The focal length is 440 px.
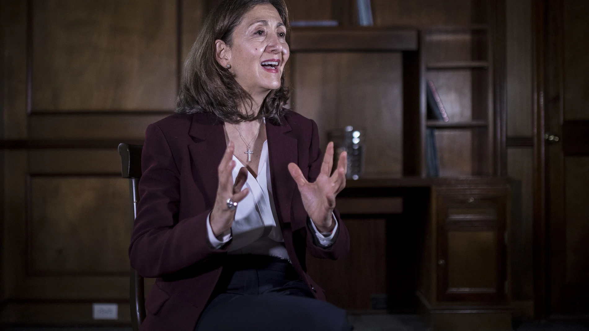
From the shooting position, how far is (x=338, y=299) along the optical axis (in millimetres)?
3027

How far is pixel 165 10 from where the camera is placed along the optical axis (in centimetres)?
285

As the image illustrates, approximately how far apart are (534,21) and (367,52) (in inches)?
43.4

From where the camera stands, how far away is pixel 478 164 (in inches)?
117

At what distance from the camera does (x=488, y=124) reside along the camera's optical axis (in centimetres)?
277

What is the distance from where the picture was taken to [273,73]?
4.25 feet

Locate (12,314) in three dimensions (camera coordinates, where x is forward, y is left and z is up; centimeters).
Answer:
(279, 180, -95)

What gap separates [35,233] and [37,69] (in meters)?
1.06

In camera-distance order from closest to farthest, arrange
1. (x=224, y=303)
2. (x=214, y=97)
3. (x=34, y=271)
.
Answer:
1. (x=224, y=303)
2. (x=214, y=97)
3. (x=34, y=271)

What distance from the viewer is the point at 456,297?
2.54 meters

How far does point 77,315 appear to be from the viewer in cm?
280

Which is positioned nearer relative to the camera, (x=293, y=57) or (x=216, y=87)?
(x=216, y=87)

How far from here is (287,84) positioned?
1603mm

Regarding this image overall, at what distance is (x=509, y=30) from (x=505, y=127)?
0.68 metres

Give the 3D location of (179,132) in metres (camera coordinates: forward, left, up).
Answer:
(1.17, 0.31, 0.09)

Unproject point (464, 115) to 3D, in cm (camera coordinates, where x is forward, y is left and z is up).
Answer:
(303, -118, 34)

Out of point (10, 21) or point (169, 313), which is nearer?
point (169, 313)

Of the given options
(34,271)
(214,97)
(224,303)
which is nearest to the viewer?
(224,303)

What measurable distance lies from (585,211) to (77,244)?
3315 mm

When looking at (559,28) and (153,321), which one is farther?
(559,28)

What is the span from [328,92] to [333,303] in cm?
145

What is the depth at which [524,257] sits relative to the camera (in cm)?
291

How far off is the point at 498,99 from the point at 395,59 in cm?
71
